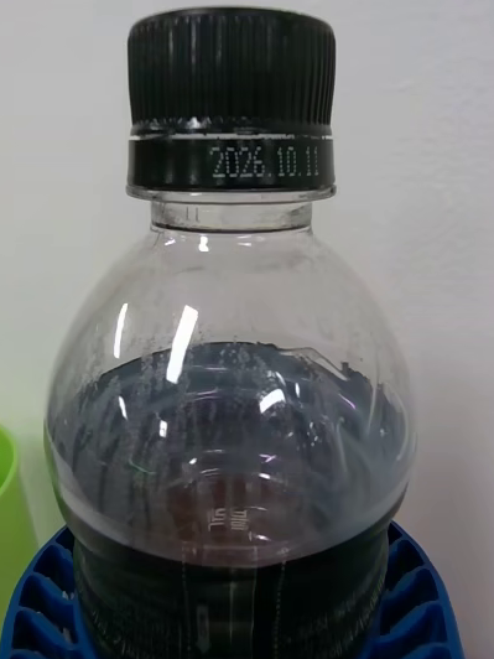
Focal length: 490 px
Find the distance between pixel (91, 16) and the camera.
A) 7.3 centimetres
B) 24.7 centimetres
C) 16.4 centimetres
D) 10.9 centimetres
B
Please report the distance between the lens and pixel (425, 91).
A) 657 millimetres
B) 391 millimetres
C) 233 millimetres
C
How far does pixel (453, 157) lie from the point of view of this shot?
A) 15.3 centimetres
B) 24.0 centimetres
B
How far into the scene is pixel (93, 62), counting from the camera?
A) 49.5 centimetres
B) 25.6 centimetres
B
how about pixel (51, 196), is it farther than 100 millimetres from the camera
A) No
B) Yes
B
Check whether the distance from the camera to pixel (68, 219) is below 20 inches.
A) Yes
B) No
A
